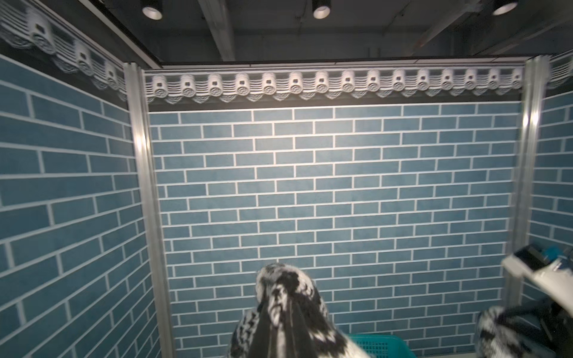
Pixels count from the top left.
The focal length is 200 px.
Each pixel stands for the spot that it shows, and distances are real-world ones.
| pixel 171,263 to pixel 263,308 dist | 0.674 meters |
| pixel 509,236 z-depth | 0.694 meters |
| more distant of pixel 171,263 / pixel 45,125 | Pixel 171,263 |
| pixel 263,308 vs pixel 308,194 farther | Pixel 308,194 |
| pixel 354,133 → pixel 45,125 length | 0.697 meters |
| pixel 354,133 range from camera | 0.620 meters |
| depth of pixel 229,258 | 0.647 meters |
